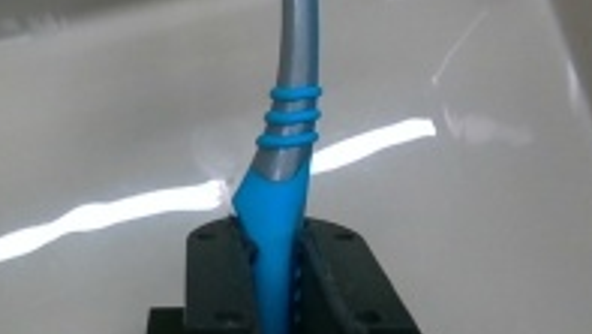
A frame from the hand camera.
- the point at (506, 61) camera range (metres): 0.169
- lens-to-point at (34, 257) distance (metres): 0.142
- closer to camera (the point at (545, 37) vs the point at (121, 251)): point at (121, 251)
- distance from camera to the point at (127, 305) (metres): 0.142
